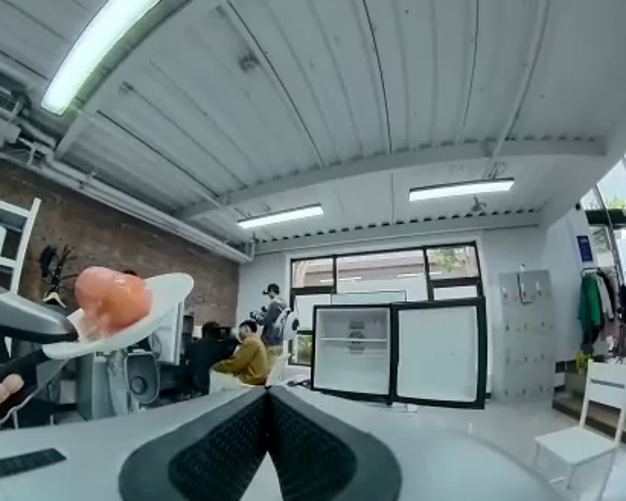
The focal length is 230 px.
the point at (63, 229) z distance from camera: 1.66m
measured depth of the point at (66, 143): 1.38m
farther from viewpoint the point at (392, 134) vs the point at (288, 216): the point at (288, 216)
